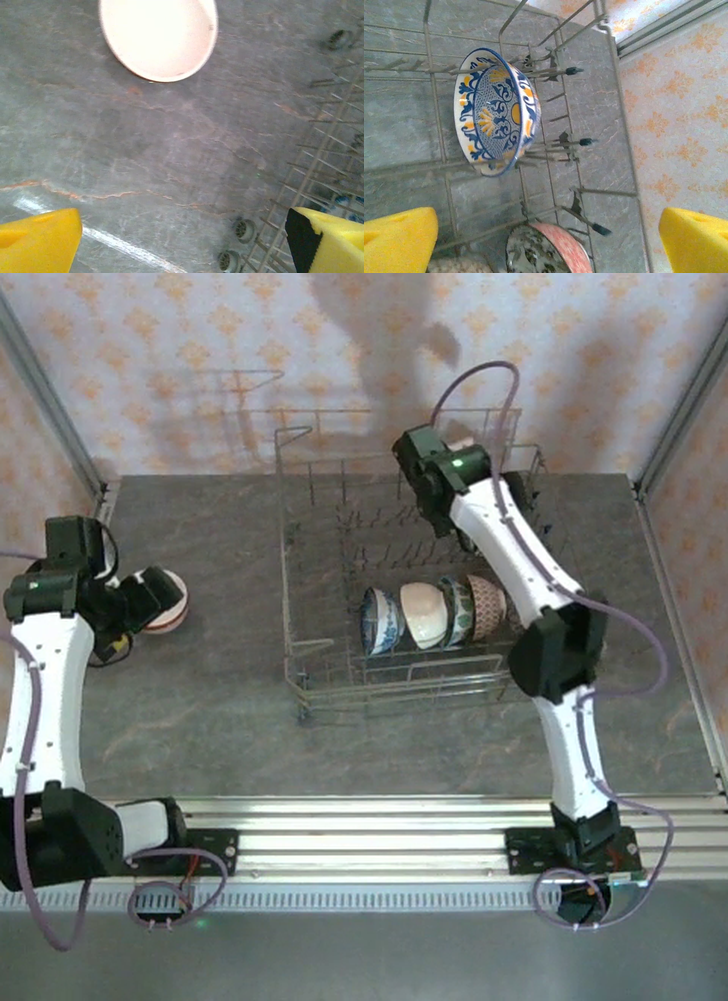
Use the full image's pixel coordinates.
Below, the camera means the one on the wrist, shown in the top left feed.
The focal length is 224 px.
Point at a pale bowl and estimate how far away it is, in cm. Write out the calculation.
Pixel: (160, 34)
Endpoints: (106, 41), (215, 41)
Size in the image = 215 - 106 = 109 px
Actual size ≈ 11.1 cm
Distance from the camera = focal length · actual size / size in the image = 224 · 11.1 / 109 = 22.8 cm
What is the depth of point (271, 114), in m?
0.348
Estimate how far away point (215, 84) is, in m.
0.316
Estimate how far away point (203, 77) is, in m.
0.309
